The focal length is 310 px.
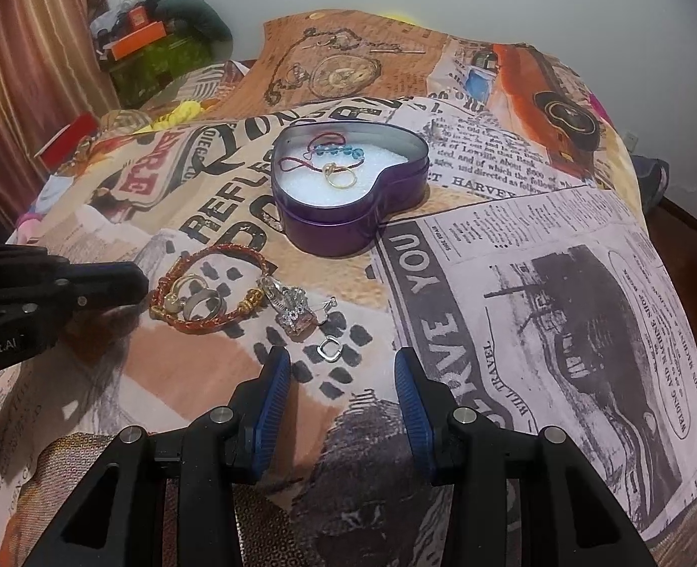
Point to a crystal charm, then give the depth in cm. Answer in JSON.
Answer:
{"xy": [291, 307], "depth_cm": 14.8}

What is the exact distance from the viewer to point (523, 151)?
0.222m

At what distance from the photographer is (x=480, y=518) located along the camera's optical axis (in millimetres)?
44

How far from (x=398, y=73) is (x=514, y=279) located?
0.431 meters

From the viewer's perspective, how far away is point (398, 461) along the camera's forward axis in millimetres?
91

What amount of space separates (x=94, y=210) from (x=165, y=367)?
20.6 cm

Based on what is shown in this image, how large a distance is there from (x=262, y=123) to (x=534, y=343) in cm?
32.0

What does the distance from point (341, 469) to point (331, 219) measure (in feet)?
0.365

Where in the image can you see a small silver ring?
[329, 348]

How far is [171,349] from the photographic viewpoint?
0.122m

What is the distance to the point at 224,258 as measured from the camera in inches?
6.46

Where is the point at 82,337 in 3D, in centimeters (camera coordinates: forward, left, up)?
(11.8, 14.1, -2.9)

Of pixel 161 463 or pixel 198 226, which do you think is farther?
pixel 198 226

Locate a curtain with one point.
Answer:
(21, 48)

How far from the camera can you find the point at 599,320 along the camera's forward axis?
0.129 meters

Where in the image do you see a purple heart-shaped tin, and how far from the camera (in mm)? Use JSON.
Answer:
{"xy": [348, 234], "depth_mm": 160}

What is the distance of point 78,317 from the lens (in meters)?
0.123

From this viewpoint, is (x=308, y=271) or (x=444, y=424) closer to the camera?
(x=444, y=424)

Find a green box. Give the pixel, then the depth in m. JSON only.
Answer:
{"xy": [157, 58], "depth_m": 0.983}

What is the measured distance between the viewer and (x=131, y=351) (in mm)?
120

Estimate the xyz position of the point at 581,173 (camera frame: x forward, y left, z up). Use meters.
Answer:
(0.211, -0.213, 0.098)

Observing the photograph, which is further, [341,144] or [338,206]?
[341,144]

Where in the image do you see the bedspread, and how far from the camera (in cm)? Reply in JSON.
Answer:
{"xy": [524, 299], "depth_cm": 14.2}
